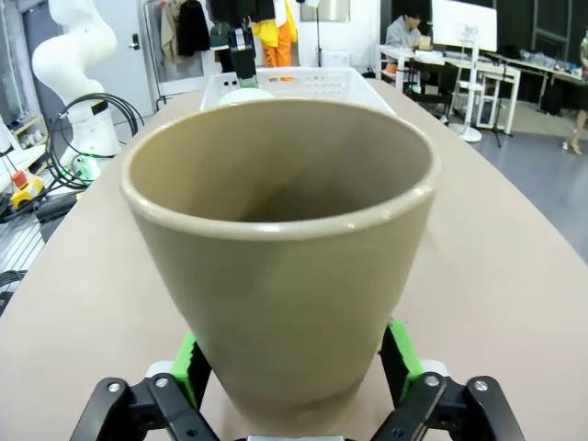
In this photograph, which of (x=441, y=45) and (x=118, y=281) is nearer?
(x=118, y=281)

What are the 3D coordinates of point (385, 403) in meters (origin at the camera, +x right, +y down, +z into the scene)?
(0.055, 0.103, 0.180)

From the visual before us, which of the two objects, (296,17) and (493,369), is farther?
(296,17)

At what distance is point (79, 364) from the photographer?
0.202 m

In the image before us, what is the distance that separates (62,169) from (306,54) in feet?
11.742

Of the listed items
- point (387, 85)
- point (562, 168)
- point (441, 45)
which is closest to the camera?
point (387, 85)

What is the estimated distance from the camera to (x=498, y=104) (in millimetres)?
2691

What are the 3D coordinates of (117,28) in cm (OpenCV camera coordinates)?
(-203.8, -236.2, 293.6)

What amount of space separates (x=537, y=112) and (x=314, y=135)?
5.213 m

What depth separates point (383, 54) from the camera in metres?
3.081

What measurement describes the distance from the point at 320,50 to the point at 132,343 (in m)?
3.979

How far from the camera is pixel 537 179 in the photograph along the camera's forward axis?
2.132 m

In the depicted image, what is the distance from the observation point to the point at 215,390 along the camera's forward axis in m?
0.192

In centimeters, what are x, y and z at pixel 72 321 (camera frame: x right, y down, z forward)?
(-19.0, 7.5, 23.5)

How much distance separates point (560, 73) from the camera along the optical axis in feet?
10.201

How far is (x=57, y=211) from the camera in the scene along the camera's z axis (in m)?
0.628

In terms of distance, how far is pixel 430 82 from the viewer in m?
2.550

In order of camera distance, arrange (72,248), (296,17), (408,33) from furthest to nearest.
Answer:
(296,17) > (408,33) > (72,248)

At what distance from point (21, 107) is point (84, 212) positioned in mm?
3605

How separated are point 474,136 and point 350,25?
2.028 meters

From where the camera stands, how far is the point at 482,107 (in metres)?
2.812

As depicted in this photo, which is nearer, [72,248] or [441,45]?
[72,248]

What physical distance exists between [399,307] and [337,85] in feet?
1.167
